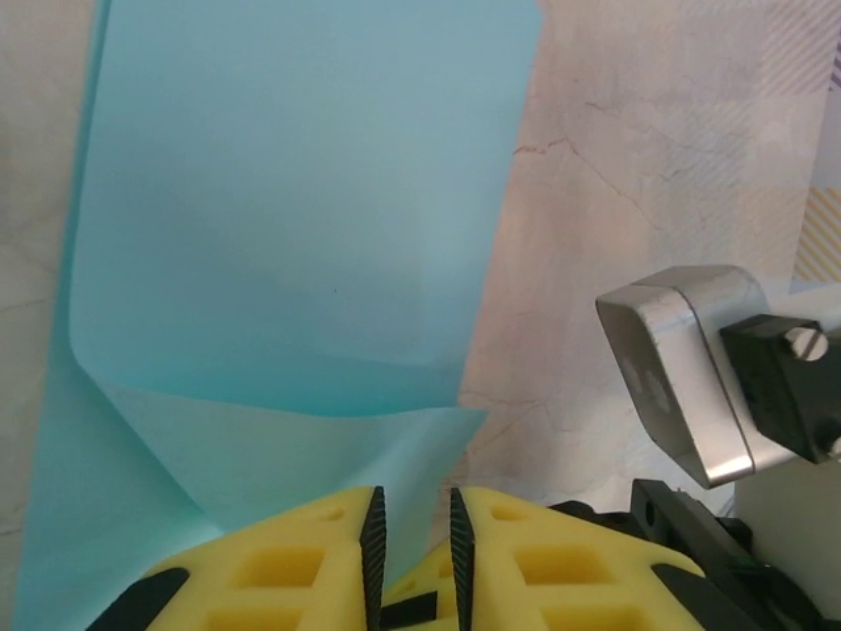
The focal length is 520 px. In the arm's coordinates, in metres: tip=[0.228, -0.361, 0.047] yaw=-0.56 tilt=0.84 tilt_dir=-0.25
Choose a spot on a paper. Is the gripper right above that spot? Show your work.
Paper: at (304, 197)
Spot straight below the gripper: (319, 459)
Error right in the image ≈ -0.002 m
Error up in the image ≈ 0.056 m
Image right, in the arm's axes = (cos(yaw), sin(yaw)) = (cos(-0.56), sin(-0.56)) = (0.847, -0.531)
Image up, in the arm's axes = (-sin(yaw), cos(yaw)) = (0.531, 0.847)
Move = error right × image right + error up × image up = -0.002 × (0.847, -0.531) + 0.056 × (0.531, 0.847) = (0.028, 0.048) m
Goal = tip + move = (0.228, -0.361) + (0.028, 0.048) = (0.256, -0.313) m
Length of the move = √(0.028² + 0.048²) = 0.056 m
Lined up (within 0.02 m)? 0.056 ≥ 0.02, so no
